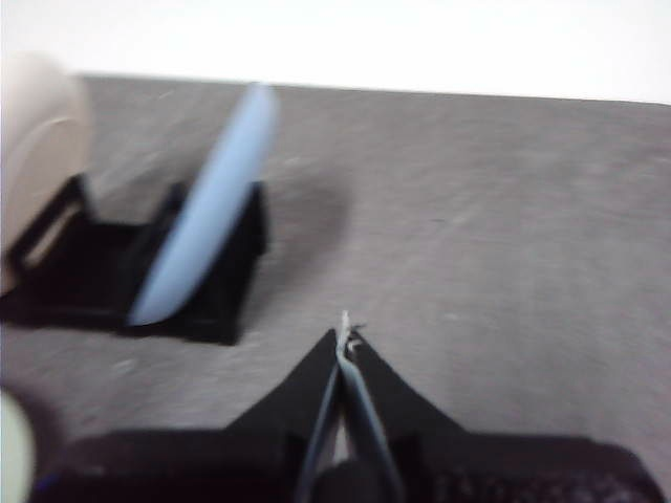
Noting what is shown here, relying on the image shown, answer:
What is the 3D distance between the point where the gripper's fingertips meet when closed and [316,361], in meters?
0.027

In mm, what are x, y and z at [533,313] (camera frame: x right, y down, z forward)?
(162, 55, 405)

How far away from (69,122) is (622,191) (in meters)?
0.547

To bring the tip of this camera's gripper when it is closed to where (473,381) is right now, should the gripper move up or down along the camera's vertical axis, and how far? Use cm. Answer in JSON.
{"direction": "down", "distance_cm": 7.4}

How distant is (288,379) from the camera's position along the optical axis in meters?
0.098

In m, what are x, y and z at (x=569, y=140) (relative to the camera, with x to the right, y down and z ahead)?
(0.288, -0.139, 0.606)

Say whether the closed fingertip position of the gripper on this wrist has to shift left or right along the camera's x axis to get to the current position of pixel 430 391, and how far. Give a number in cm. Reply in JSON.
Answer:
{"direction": "right", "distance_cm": 6.4}

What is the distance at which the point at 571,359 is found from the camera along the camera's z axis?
373 mm

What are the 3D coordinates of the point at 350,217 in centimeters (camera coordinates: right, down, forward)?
(0.7, -3.4, 49.5)

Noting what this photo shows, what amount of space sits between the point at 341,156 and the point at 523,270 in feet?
0.836

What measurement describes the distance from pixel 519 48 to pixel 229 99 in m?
0.408

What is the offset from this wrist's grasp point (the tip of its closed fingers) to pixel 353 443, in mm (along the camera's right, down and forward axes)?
(2, 17, -29)

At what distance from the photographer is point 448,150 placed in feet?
1.930

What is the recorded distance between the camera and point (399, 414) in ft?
0.279

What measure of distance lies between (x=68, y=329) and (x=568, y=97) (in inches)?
27.30

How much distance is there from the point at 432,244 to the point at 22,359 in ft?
1.189

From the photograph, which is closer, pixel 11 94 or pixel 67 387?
pixel 11 94

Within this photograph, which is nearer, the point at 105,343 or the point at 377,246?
the point at 105,343

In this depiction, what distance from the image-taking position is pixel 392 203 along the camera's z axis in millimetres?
511

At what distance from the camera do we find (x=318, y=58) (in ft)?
2.217

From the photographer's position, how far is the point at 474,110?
662mm

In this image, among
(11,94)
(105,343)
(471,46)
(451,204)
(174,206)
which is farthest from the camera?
(471,46)

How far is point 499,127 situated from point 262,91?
413 millimetres

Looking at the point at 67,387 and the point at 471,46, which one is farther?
the point at 471,46

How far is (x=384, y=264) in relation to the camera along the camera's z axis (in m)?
0.447

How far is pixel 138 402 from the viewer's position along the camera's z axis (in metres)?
0.343

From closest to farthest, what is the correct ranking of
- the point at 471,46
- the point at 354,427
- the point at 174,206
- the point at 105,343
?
the point at 354,427
the point at 105,343
the point at 174,206
the point at 471,46
